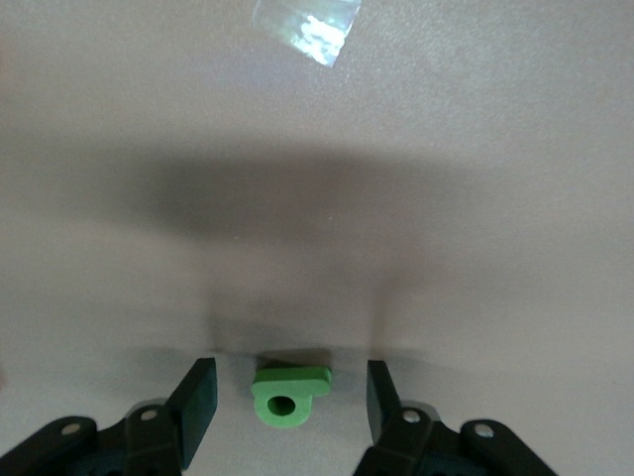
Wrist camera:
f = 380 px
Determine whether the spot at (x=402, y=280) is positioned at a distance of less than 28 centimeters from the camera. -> yes
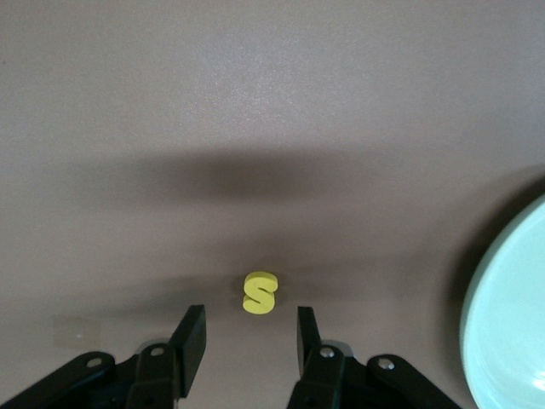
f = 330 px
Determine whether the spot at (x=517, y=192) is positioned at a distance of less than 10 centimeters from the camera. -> no
